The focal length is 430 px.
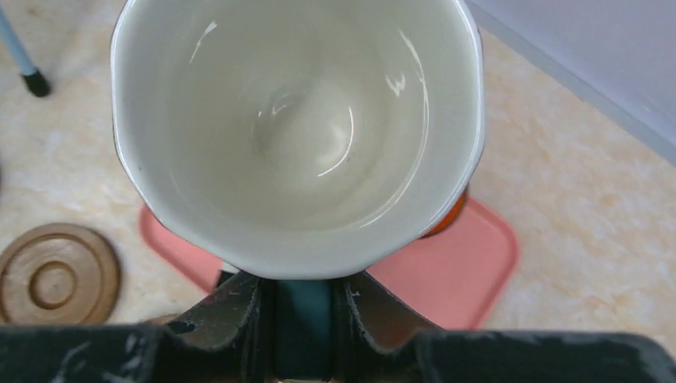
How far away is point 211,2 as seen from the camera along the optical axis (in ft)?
0.324

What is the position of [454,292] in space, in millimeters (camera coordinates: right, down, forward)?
(106, 93, 397)

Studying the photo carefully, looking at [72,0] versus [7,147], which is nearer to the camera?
[7,147]

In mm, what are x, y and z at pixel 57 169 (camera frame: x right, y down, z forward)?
(-267, -21, 389)

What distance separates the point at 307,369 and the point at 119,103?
0.074m

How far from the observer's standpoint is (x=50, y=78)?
0.409 metres

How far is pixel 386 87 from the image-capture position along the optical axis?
0.114m

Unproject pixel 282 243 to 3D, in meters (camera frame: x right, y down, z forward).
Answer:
(-0.013, 0.012, 0.099)

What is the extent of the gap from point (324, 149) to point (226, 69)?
35 millimetres

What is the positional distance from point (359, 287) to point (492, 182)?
36.7 centimetres

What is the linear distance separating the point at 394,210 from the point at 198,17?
65mm

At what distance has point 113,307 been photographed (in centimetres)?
36.4

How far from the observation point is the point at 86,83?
41.2 centimetres

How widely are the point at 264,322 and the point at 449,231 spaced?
0.356m

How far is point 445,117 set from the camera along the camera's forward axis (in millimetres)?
101

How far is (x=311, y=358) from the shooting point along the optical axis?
0.333ft

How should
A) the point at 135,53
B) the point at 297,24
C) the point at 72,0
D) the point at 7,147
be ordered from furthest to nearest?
1. the point at 72,0
2. the point at 7,147
3. the point at 297,24
4. the point at 135,53

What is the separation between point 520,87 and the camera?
0.460 metres

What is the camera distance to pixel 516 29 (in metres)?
0.467

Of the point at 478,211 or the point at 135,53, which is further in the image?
the point at 478,211

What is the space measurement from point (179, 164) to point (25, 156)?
0.392 m

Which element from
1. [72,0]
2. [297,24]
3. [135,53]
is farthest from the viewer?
[72,0]

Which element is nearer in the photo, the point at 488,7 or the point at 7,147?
the point at 7,147
